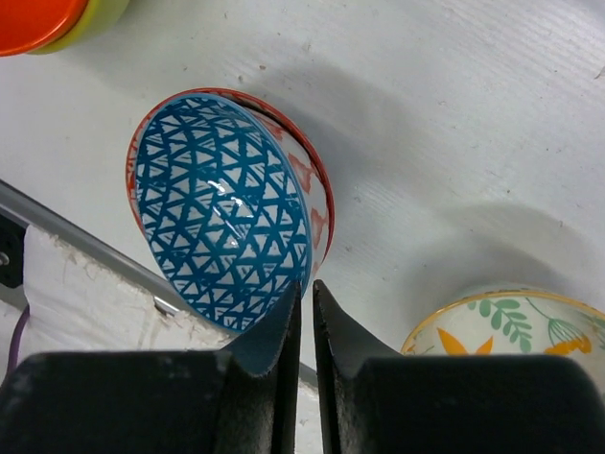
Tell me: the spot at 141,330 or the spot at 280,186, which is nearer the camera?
The spot at 280,186
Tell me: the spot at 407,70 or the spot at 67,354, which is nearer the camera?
The spot at 67,354
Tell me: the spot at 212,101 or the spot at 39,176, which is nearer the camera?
The spot at 212,101
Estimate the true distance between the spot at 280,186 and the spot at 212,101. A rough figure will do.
About 0.07m
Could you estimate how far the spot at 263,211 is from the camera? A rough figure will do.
About 0.22m
